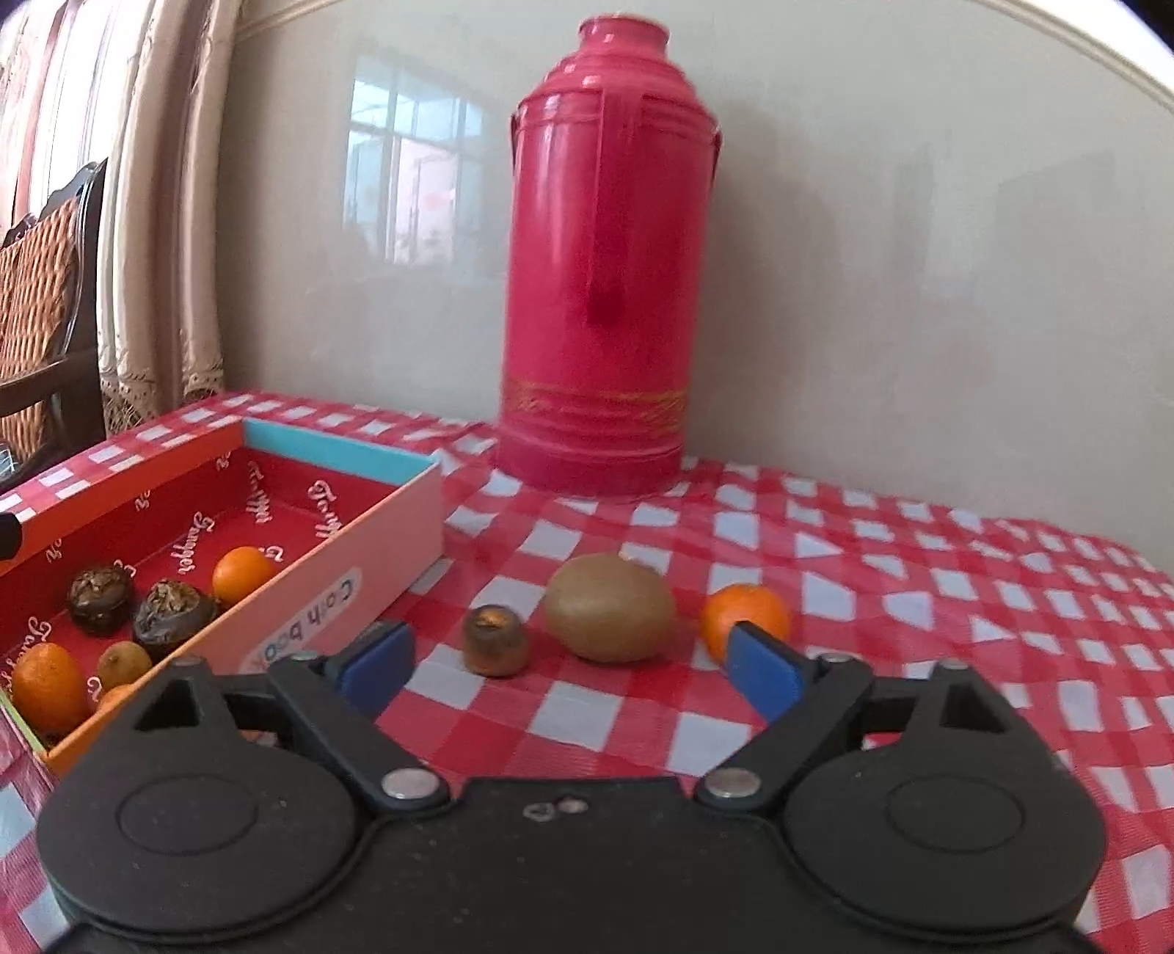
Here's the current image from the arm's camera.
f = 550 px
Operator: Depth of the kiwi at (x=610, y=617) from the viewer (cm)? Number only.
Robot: 22.0
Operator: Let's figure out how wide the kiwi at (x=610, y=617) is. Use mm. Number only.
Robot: 59
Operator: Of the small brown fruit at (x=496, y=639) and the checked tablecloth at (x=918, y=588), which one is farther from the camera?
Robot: checked tablecloth
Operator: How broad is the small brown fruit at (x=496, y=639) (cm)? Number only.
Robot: 2.9
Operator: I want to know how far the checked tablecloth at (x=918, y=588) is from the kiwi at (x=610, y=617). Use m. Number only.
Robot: 0.220
